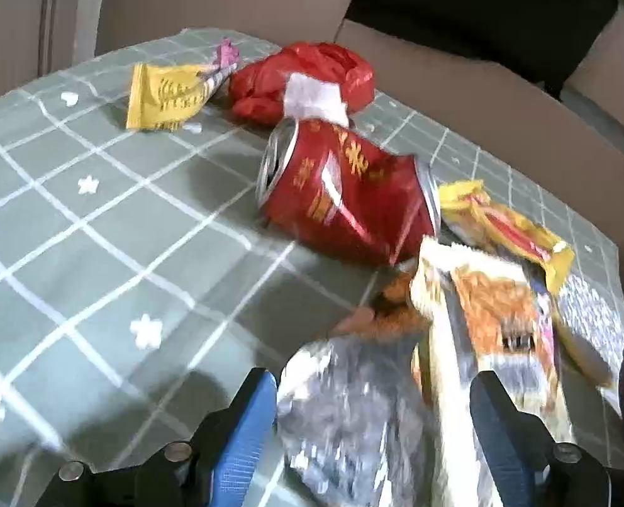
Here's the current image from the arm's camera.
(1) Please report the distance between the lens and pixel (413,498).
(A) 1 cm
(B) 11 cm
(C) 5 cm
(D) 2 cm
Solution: (B) 11 cm
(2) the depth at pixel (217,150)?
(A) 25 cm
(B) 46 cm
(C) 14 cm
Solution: (A) 25 cm
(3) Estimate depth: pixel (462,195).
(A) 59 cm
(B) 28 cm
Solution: (B) 28 cm
